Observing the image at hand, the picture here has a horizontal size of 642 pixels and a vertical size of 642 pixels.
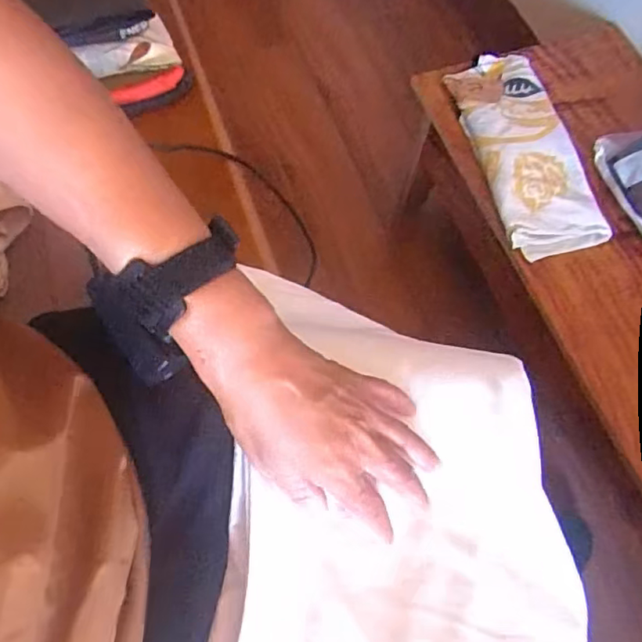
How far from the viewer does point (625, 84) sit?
40.83 inches

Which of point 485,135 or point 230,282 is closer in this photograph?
point 230,282

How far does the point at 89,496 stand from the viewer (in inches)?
11.13

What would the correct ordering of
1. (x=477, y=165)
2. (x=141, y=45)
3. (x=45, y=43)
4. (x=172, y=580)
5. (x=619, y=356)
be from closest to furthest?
(x=45, y=43) → (x=172, y=580) → (x=141, y=45) → (x=619, y=356) → (x=477, y=165)

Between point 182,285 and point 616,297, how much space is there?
2.365 feet

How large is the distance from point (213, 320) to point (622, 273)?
0.73m

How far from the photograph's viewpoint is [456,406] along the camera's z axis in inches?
16.34

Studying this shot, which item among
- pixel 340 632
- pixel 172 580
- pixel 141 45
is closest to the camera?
pixel 340 632

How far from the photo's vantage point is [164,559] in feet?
1.53

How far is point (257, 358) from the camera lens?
0.987ft

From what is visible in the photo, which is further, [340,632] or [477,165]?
[477,165]

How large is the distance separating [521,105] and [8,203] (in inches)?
30.58

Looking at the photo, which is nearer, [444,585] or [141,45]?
[444,585]

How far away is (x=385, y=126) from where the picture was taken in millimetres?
1264

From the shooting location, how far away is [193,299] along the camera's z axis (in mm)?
284

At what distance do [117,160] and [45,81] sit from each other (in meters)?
0.05

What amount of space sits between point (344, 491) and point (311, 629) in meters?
0.09

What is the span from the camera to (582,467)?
995mm

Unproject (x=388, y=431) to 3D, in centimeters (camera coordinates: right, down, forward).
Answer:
(4.3, 7.0, 35.3)

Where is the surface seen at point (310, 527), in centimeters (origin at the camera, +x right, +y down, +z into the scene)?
(-0.7, 13.0, 35.5)

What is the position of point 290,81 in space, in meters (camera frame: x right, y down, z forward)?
(-0.079, -0.615, 1.441)

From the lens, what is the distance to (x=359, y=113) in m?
1.53

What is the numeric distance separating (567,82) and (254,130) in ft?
2.00
